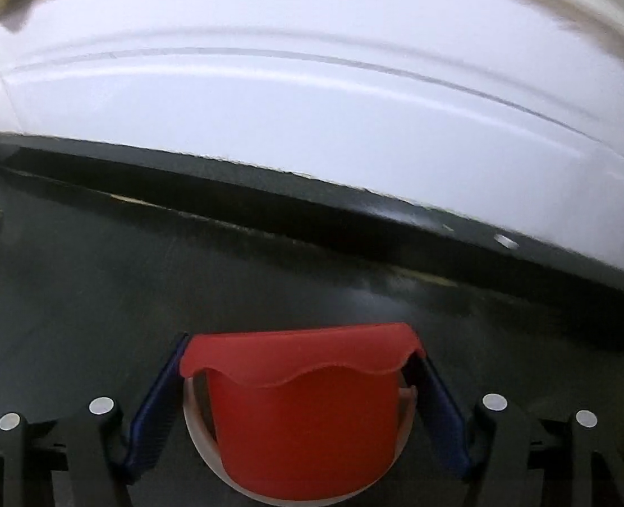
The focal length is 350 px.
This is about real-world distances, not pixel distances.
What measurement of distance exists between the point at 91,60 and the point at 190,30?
0.271 feet

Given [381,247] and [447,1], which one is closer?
[447,1]

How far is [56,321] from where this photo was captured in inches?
6.88

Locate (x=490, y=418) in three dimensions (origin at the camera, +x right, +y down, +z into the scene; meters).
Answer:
(0.043, 0.039, 0.068)

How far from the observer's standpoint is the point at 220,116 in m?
0.179

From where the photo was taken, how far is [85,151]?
0.712 ft

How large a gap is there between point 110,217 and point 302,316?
0.163 metres

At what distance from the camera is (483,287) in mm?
203

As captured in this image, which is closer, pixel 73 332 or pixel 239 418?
pixel 239 418

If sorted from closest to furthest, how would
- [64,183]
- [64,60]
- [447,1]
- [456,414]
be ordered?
[456,414] < [447,1] < [64,60] < [64,183]

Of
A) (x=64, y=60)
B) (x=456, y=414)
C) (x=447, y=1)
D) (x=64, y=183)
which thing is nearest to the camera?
(x=456, y=414)

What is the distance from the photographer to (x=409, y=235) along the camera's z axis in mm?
190

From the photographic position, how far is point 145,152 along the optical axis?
0.696 ft

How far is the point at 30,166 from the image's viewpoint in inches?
9.75

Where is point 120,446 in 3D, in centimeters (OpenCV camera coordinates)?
(-4.2, 4.4, 6.0)

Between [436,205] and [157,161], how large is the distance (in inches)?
7.04

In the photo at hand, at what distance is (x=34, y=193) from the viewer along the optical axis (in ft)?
0.796

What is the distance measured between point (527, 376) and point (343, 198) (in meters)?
0.156

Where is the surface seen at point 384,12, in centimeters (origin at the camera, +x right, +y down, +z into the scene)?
(3.1, -9.8, 11.3)

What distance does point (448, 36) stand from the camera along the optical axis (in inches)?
4.46

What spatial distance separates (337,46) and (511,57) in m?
0.077

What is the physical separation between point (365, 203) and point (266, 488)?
151mm

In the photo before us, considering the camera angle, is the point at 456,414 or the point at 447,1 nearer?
the point at 456,414
